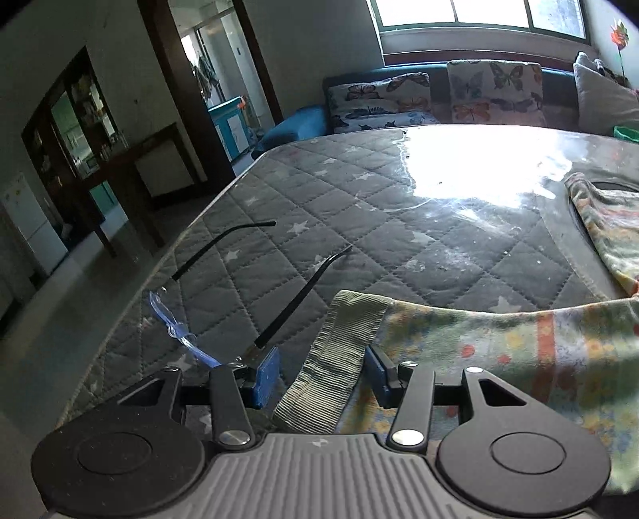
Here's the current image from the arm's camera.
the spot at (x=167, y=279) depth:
310 millimetres
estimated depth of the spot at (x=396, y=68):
1425 millimetres
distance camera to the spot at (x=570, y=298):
157 millimetres
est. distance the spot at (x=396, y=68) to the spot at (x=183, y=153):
1854 millimetres
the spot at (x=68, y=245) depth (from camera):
2998 millimetres
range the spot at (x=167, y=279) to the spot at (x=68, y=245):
4331 millimetres
